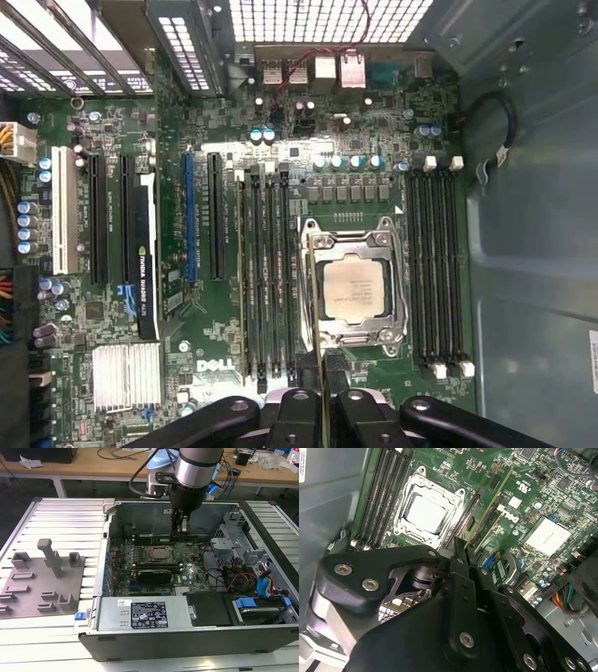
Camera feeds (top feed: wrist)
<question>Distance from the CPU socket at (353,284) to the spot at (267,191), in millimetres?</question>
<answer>91</answer>
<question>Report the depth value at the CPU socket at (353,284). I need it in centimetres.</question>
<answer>26.3</answer>
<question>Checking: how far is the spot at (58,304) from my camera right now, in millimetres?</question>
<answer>251</answer>
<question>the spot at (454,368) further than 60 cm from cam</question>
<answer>No.</answer>
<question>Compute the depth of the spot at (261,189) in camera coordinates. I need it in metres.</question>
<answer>0.264</answer>
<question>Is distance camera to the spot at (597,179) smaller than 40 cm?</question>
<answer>Yes.</answer>
